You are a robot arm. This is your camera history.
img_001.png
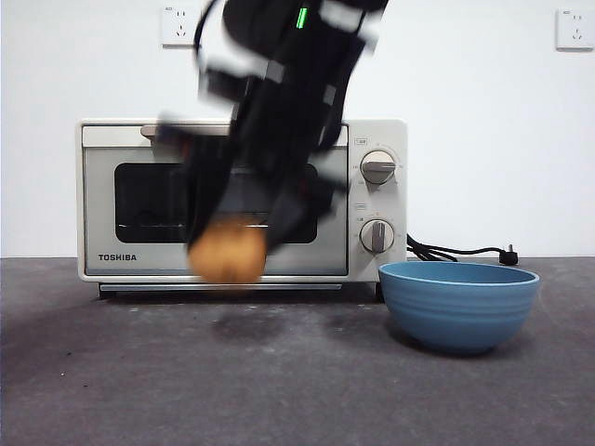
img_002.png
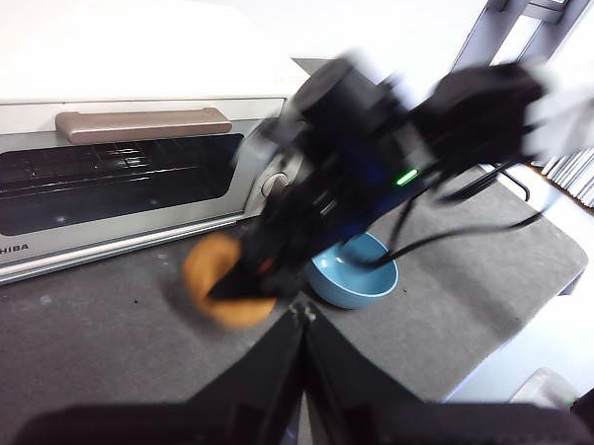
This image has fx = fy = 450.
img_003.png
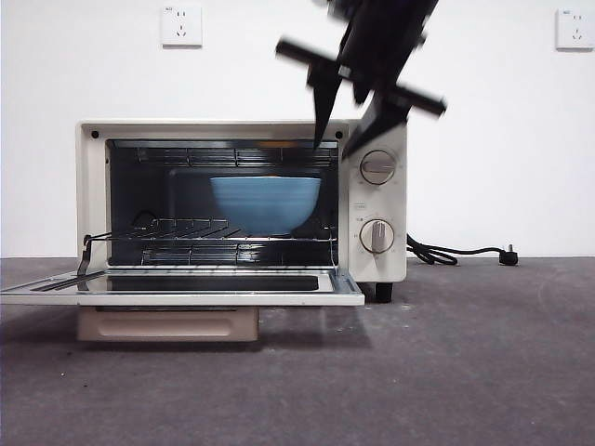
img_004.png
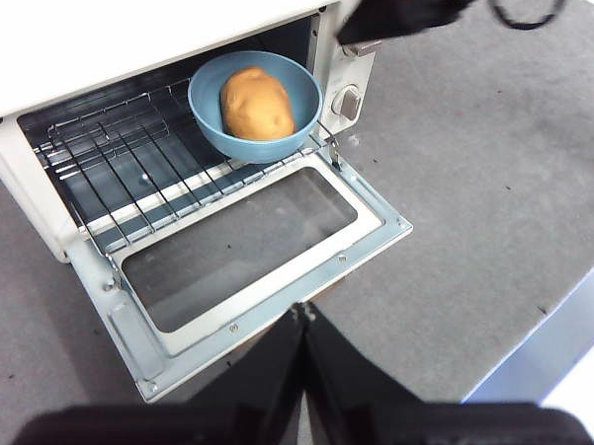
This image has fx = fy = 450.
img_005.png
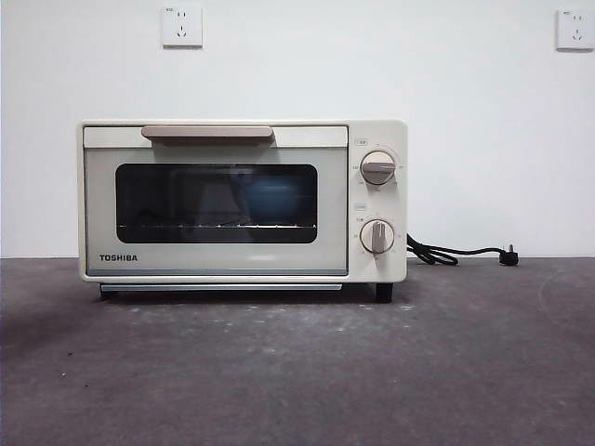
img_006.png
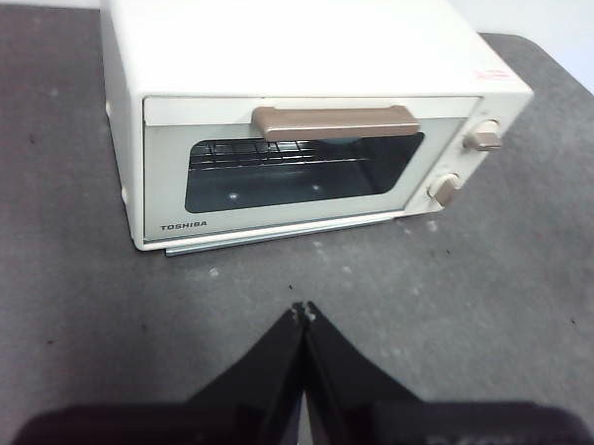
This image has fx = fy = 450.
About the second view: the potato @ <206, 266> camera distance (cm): 42.7
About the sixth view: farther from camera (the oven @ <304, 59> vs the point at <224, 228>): point at <224, 228>
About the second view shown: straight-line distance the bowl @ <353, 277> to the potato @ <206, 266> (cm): 22.4
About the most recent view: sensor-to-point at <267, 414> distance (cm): 7.5
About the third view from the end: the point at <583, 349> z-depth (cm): 43.9
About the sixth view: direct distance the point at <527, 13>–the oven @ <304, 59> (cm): 92.1
